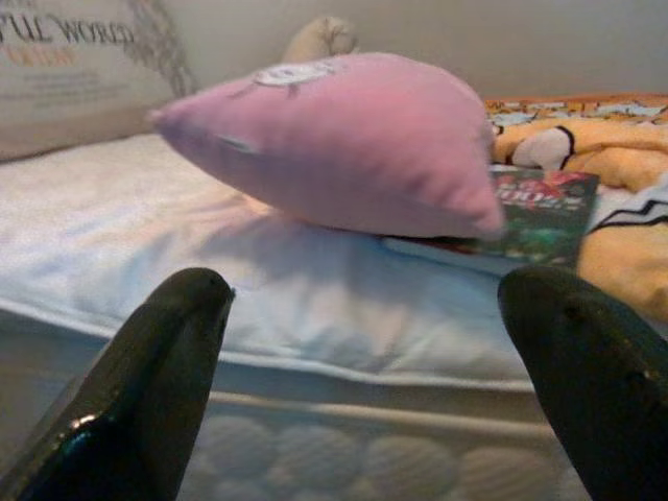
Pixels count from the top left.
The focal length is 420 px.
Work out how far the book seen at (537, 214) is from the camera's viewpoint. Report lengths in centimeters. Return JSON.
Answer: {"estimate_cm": 34.6}
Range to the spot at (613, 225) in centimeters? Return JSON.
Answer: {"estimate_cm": 30.2}
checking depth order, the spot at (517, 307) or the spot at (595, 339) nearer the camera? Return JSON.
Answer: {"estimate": "spot at (595, 339)"}
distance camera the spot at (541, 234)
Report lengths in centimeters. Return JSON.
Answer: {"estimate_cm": 31.6}
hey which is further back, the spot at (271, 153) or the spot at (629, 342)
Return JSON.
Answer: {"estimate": "spot at (271, 153)"}
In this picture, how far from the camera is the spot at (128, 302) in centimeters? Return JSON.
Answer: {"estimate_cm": 35.0}
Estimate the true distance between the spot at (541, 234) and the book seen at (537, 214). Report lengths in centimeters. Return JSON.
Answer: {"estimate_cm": 3.7}
